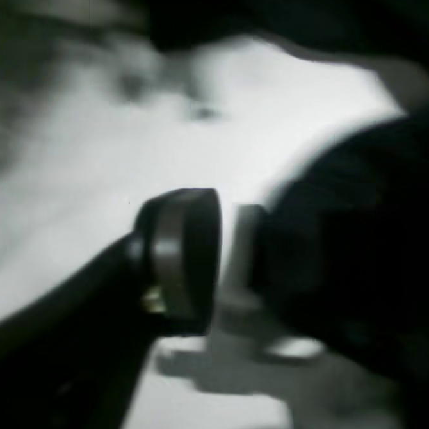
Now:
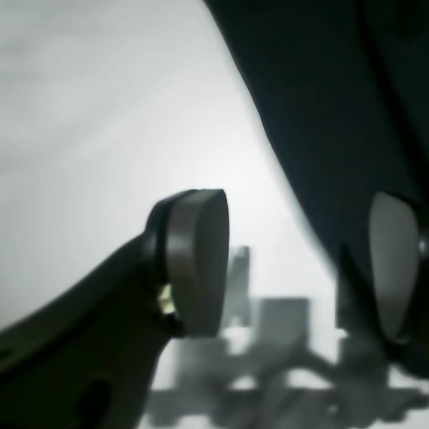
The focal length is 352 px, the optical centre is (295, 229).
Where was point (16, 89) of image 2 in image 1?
[37, 212]
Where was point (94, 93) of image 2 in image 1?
[123, 217]
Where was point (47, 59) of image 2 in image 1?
[66, 172]
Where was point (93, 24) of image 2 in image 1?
[114, 121]
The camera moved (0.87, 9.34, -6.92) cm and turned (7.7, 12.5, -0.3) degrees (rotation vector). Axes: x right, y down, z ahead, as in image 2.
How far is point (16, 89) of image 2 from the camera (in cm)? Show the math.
In image 1: (37, 212)
Lens distortion: small
Corrected for the turn = (37, 212) rotated by (-7.7, -12.5, 0.3) degrees = (-107, 259)
Parallax in y = 259 - 89 = 170 px
Pixels from centre = 259 - 229 = 30 px
Depth = (focal length · move down - pixels from centre · move ahead) / parallax = (352 · 9.34 - 30 · (-6.92)) / 170 = (3287.68 - (-207.6)) / 170 = 3495.28 / 170 = 20.6 cm
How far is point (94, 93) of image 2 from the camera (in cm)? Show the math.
In image 1: (123, 217)
Lens distortion: small
Corrected for the turn = (123, 217) rotated by (-7.7, -12.5, 0.3) degrees = (13, 265)
Parallax in y = 265 - 93 = 172 px
Pixels from centre = 265 - 229 = 36 px
Depth = (focal length · move down - pixels from centre · move ahead) / parallax = (352 · 9.34 - 36 · (-6.92)) / 172 = (3287.68 - (-249.12)) / 172 = 3536.8 / 172 = 20.6 cm
